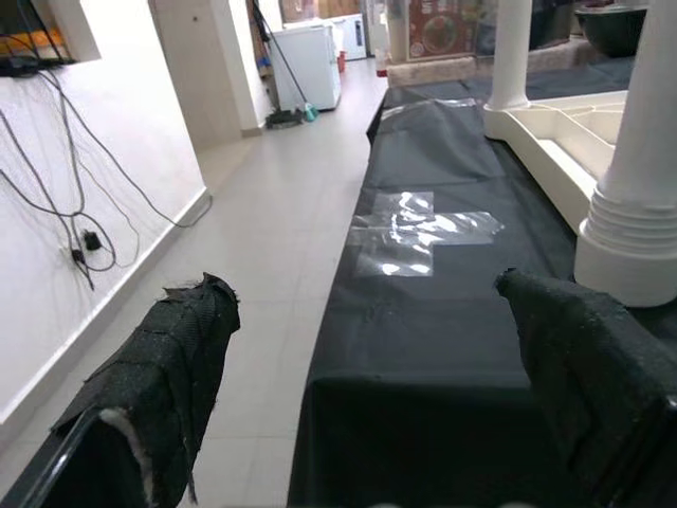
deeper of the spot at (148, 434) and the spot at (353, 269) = the spot at (353, 269)
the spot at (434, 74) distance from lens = 48.0 inches
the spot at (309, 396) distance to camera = 9.5 inches
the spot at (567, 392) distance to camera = 3.0 inches
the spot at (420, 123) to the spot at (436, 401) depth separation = 17.7 inches
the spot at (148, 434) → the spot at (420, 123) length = 26.5 inches
